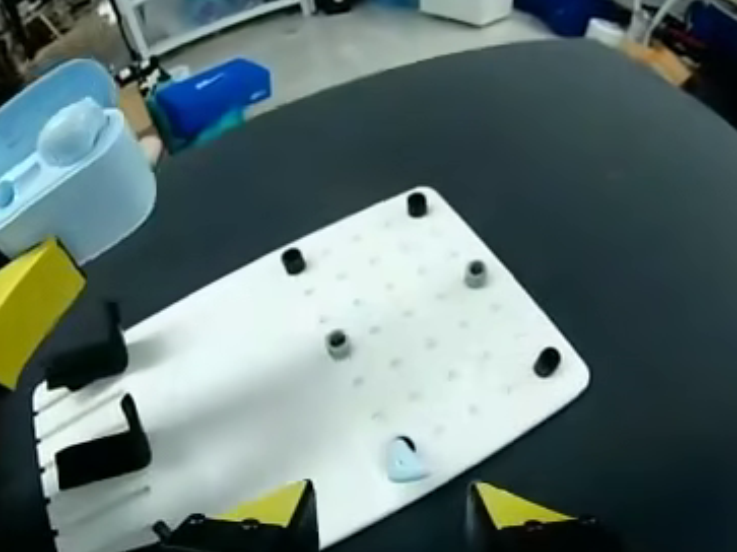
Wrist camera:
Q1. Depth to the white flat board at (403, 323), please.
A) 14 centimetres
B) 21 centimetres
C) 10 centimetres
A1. B

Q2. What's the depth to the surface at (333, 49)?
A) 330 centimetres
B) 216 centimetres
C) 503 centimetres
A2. B

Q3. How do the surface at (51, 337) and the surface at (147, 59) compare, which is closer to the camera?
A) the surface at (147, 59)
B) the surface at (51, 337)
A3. B

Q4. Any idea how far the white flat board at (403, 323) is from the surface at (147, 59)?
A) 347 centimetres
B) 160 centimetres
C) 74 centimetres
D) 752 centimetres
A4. B

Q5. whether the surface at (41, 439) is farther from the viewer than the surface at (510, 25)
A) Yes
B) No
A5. B

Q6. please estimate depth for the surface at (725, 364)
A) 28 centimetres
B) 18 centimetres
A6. B

